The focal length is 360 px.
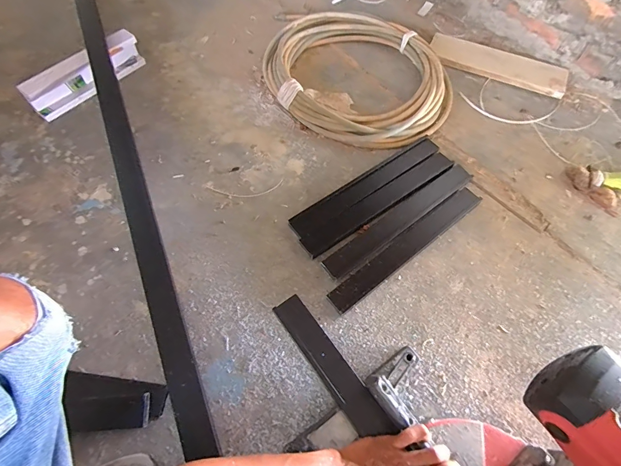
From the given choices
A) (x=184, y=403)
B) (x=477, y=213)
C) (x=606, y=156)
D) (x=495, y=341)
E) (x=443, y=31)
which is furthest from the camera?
(x=443, y=31)

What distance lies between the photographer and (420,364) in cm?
59.7

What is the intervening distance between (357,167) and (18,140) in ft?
2.371

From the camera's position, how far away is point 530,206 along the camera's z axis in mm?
750

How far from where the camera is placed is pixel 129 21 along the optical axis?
97.0cm

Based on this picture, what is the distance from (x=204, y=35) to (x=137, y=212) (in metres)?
0.598

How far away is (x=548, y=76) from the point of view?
2.909 ft

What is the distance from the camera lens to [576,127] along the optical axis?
85.7 centimetres

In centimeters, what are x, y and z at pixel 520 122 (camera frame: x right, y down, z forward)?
(50.6, -26.7, 86.0)

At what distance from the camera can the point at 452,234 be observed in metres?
0.715

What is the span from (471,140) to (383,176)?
0.829 ft

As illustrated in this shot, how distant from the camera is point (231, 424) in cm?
54.4

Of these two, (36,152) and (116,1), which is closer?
(36,152)

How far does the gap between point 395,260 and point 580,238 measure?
1.271ft

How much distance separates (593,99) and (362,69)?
1.916ft

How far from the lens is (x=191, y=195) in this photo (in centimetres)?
72.6

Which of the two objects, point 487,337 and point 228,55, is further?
point 228,55

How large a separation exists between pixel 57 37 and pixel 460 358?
3.919 feet

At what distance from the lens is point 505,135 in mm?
839

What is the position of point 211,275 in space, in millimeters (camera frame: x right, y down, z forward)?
(-181, 78, 654)

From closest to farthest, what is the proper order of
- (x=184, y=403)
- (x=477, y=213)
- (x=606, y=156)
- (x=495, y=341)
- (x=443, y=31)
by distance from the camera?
(x=184, y=403)
(x=495, y=341)
(x=477, y=213)
(x=606, y=156)
(x=443, y=31)

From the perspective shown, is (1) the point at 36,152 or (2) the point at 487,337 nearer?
(2) the point at 487,337

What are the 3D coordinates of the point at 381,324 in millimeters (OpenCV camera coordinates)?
(124, 160, 625)
